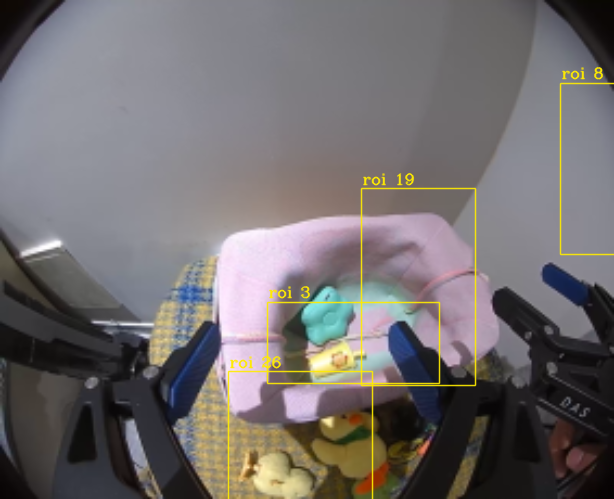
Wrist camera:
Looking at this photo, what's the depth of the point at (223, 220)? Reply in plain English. It's 36 centimeters away.
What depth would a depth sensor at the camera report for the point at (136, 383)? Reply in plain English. Depth: 6 centimeters.
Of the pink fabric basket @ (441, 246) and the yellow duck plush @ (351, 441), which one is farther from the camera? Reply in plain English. I'd go with the pink fabric basket.
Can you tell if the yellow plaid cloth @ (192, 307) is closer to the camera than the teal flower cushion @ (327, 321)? No
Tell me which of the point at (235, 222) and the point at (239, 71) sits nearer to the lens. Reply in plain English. It's the point at (239, 71).
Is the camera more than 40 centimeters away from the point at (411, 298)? No
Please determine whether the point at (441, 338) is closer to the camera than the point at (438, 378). No
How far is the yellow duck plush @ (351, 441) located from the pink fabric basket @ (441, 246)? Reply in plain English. That's roughly 25 centimeters.
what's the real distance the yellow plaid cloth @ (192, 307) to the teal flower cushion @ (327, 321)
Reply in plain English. approx 22 centimeters
